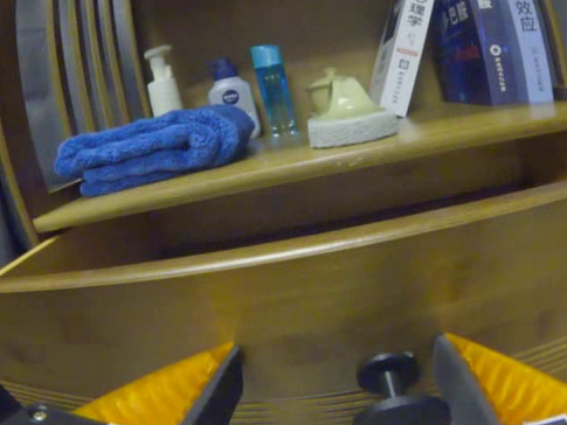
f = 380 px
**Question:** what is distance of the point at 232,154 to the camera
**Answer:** 0.325 m

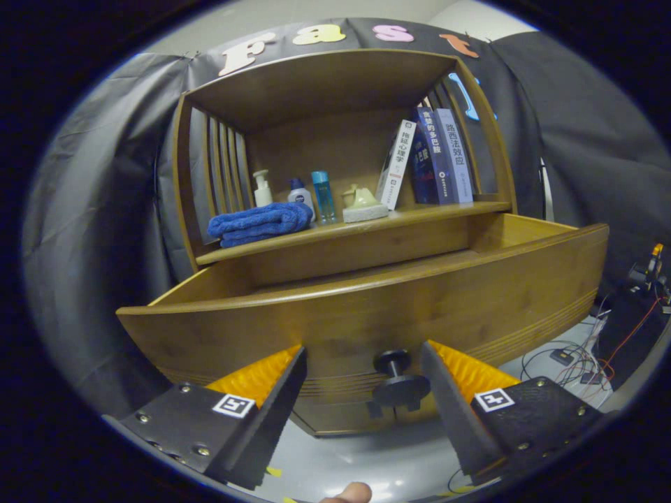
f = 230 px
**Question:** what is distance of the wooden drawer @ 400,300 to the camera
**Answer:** 0.134 m

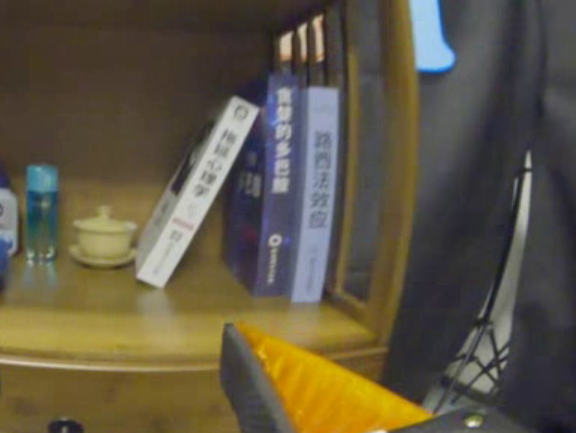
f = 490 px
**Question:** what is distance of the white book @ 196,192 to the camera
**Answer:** 0.523 m

